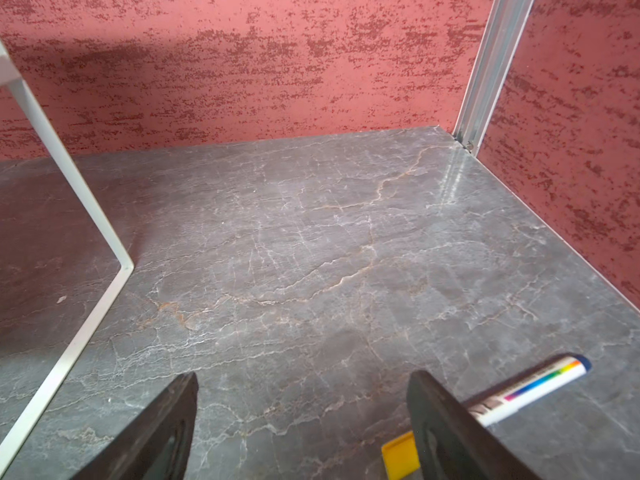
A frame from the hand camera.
Distance of the white marker at <534, 385> from the lens? Answer: About 167 millimeters
Is it point <397, 331> or point <149, 232> that's closer to the camera? Answer: Point <397, 331>
how far away is the white marker at <534, 385> from point <397, 331> Answer: About 77 millimeters
Depth reading at point <225, 372>? Answer: About 177 millimeters
Work out how far point <293, 333> is from the camera's viewpoint. Answer: About 198 millimeters
Is point <517, 297> at a shallower depth than point <355, 47>? Yes or no? Answer: Yes
